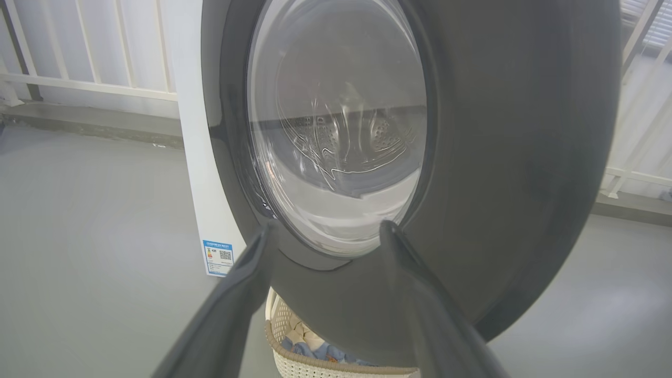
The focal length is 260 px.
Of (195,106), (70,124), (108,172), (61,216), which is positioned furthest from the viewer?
(70,124)

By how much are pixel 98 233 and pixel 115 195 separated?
0.237 meters

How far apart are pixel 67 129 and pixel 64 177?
1.978 ft

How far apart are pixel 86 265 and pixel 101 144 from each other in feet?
3.094

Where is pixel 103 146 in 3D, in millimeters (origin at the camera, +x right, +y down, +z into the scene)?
(-1162, -284, 1238)

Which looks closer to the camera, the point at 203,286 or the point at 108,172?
the point at 203,286

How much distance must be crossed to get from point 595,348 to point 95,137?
2210 mm

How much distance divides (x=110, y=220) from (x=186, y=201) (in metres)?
0.228

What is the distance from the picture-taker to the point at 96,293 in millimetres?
578

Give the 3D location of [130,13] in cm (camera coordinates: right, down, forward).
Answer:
(-95.4, -87.7, 112.3)

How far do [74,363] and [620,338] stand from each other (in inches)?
50.97

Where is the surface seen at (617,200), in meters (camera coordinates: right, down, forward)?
(1.525, -0.013, 1.326)

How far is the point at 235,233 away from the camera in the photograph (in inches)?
22.25

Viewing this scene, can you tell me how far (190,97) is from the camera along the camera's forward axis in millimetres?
423

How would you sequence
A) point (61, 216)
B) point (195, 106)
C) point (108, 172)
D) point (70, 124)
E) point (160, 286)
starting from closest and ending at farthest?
point (195, 106) < point (160, 286) < point (61, 216) < point (108, 172) < point (70, 124)

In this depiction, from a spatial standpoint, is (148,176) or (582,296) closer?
(582,296)

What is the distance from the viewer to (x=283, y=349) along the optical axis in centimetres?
39.8

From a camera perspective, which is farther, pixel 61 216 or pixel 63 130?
pixel 63 130

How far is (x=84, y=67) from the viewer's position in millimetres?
1240

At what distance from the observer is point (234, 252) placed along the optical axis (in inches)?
23.22

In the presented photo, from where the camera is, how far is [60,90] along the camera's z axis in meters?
1.366

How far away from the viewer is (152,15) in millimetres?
1131

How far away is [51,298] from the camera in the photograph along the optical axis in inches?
21.48
